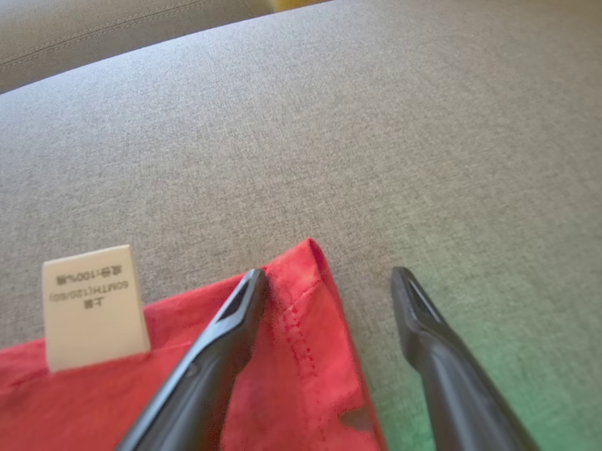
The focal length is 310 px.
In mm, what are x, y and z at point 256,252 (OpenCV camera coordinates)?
(-16, 10, 110)

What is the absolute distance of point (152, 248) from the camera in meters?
0.12

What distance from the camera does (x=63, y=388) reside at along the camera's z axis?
0.290ft

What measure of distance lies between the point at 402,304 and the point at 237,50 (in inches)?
7.48

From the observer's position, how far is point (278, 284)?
3.99 inches

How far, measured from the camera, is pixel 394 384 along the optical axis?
8.1cm

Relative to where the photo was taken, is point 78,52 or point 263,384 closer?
point 263,384

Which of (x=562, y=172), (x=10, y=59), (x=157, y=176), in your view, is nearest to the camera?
(x=562, y=172)

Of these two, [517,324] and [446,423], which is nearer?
[446,423]

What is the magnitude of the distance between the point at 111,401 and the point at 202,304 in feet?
0.12

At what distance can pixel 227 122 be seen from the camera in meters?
0.16

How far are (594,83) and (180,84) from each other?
0.22 meters

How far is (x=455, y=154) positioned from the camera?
12.5 centimetres

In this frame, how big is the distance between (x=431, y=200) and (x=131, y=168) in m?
0.13

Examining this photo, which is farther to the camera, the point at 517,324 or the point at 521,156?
the point at 521,156

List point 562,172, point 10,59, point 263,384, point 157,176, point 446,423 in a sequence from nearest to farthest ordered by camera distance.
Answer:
point 446,423
point 263,384
point 562,172
point 157,176
point 10,59

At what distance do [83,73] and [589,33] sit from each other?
12.34 inches

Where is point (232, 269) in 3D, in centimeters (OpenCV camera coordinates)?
(-2.3, 1.5, 10.8)

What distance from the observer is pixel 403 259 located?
0.334 feet

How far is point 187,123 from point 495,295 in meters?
0.15

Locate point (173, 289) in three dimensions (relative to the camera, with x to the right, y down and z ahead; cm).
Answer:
(-4.3, 2.2, 10.7)

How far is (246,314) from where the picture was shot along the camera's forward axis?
0.09 metres

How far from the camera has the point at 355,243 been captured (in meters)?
0.11
